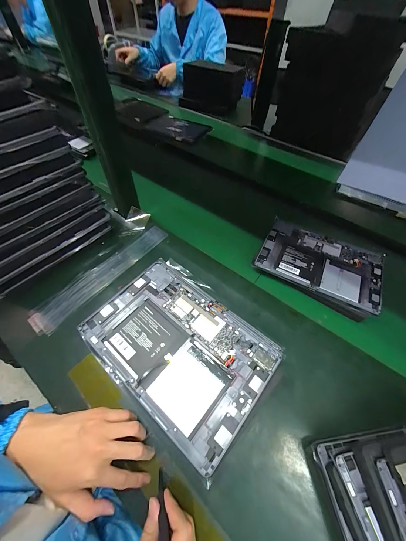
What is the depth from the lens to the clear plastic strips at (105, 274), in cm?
47.9
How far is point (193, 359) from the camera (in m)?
0.305
